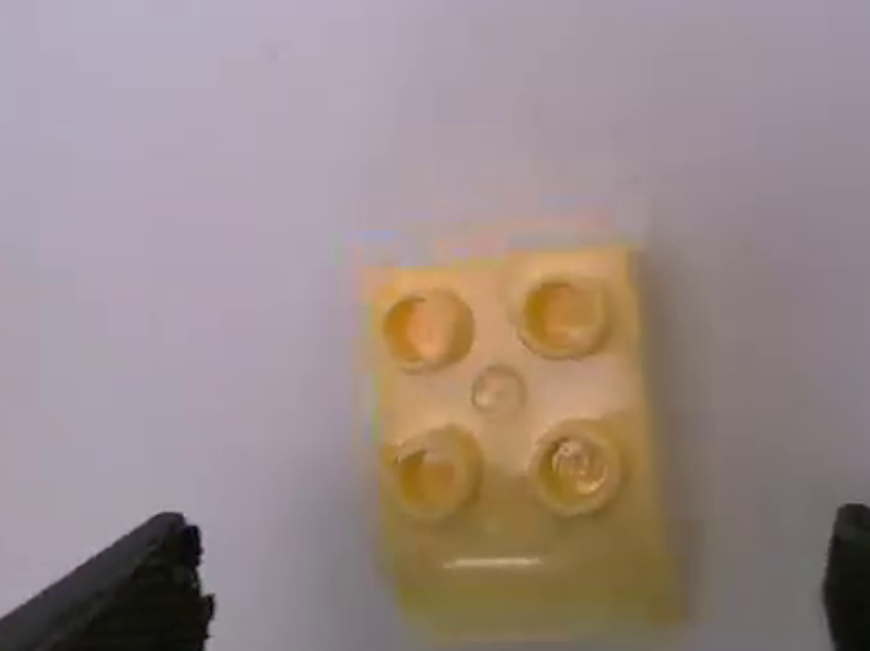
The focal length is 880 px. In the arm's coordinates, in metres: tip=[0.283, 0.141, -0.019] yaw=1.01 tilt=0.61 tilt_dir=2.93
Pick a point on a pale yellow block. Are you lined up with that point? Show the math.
Pale yellow block: pixel (511, 444)
Spot straight below the gripper: (516, 560)
Offset right in the picture ≈ 0.000 m
Offset up in the picture ≈ 0.013 m
Picture right, in the arm's axes = (cos(yaw), sin(yaw)) = (cos(1.01), sin(1.01)) = (0.532, 0.847)
Picture up, in the arm's axes = (-sin(yaw), cos(yaw)) = (-0.847, 0.532)
Move = offset right × picture right + offset up × picture up = 0.000 × (0.532, 0.847) + 0.013 × (-0.847, 0.532) = (-0.011, 0.007) m
Goal = tip + move = (0.283, 0.141) + (-0.011, 0.007) = (0.272, 0.148) m
Length of the move = √((-0.011)² + 0.007²) = 0.013 m
Lined up (within 0.02 m)? 0.013 < 0.02, so yes
